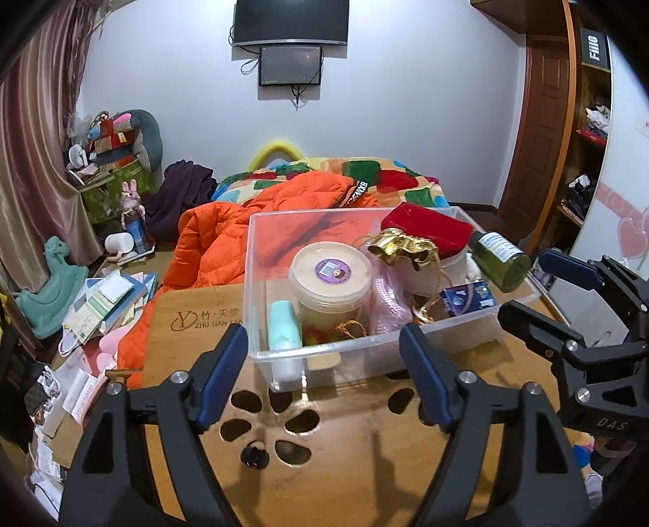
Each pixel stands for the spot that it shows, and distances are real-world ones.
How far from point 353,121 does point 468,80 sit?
3.563 feet

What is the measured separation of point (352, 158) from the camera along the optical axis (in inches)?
39.46

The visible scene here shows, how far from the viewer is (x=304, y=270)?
7.62 inches

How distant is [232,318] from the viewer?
231 millimetres

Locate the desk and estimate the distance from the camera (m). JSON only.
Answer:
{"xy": [365, 465], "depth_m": 0.136}

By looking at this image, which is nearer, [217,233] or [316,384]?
[316,384]

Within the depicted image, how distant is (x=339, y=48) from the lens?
119.9 centimetres

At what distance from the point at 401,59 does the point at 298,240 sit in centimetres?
182.7

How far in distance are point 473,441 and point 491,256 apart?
19.0 cm

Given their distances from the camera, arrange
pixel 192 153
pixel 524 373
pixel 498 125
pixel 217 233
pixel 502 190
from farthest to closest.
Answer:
pixel 502 190 → pixel 498 125 → pixel 192 153 → pixel 217 233 → pixel 524 373

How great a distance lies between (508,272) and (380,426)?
167mm

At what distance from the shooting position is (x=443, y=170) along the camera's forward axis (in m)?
1.890

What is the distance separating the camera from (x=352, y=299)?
17.9 centimetres

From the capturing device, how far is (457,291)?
174 millimetres

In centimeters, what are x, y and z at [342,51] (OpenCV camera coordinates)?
(12.1, -140.1, 121.4)

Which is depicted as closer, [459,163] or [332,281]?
[332,281]

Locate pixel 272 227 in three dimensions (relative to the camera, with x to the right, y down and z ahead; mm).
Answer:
(-54, -36, 252)

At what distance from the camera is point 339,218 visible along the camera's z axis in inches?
10.20
